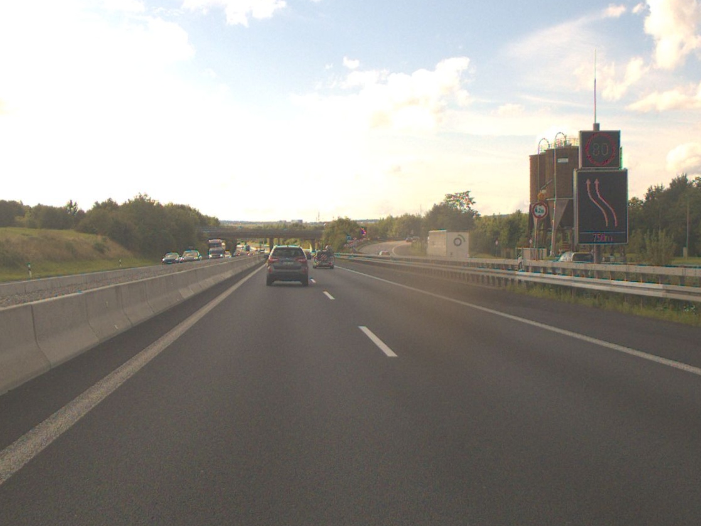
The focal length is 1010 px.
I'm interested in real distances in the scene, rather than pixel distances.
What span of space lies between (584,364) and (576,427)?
5.17 meters

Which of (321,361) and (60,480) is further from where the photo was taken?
(321,361)

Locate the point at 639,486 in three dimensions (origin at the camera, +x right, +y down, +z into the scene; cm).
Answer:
(192, 142, 684)

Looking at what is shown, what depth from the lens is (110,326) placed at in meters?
17.4

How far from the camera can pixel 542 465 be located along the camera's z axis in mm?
7397

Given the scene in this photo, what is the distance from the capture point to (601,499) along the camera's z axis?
6.38 metres

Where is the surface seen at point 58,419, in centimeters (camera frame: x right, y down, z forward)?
(-264, 135, 911)

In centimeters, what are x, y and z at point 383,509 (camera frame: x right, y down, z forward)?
(20, 141, 611)

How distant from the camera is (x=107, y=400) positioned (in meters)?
10.3

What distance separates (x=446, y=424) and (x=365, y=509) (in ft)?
10.1

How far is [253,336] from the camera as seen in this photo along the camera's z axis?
59.5 ft

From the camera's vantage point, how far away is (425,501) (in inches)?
249

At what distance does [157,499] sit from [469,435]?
126 inches

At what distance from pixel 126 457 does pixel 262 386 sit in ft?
13.4

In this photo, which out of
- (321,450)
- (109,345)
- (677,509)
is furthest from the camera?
(109,345)

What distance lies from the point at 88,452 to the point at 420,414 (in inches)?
128

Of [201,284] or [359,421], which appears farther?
[201,284]

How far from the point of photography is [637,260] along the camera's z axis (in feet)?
108

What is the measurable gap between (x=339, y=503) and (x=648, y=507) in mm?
1887

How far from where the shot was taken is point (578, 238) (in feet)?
116

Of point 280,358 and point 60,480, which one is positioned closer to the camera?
point 60,480

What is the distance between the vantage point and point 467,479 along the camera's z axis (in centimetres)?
687

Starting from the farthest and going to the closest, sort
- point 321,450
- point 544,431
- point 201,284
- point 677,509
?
point 201,284, point 544,431, point 321,450, point 677,509
